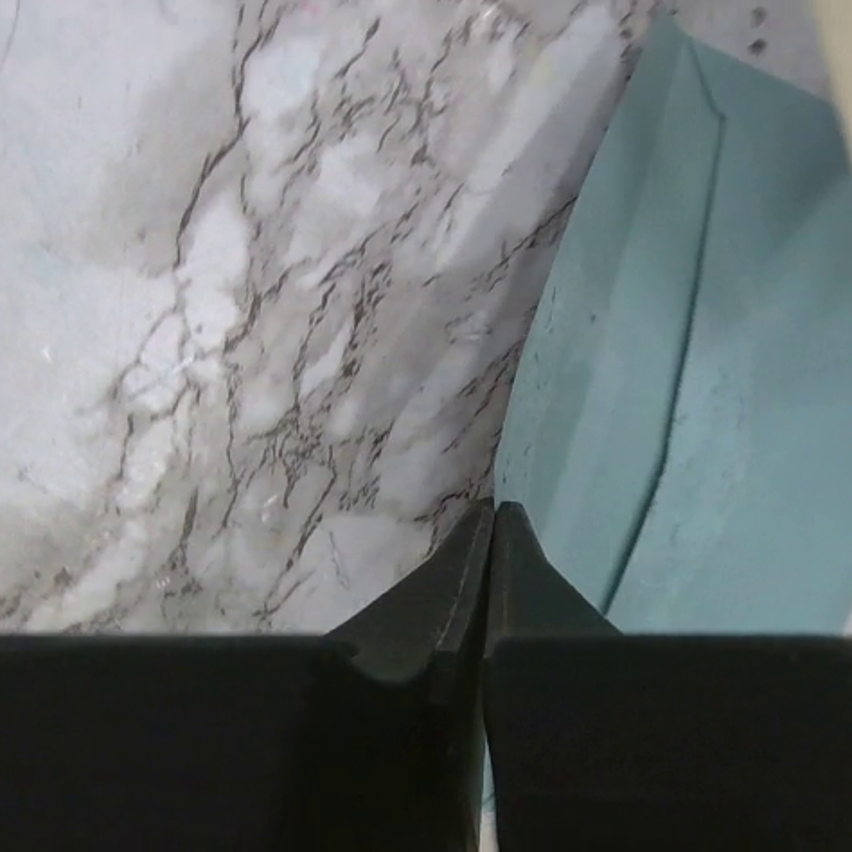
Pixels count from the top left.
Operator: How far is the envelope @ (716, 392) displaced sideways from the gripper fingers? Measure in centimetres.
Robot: 6.0 centimeters right
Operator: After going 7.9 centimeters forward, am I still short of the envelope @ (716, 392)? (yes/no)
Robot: No
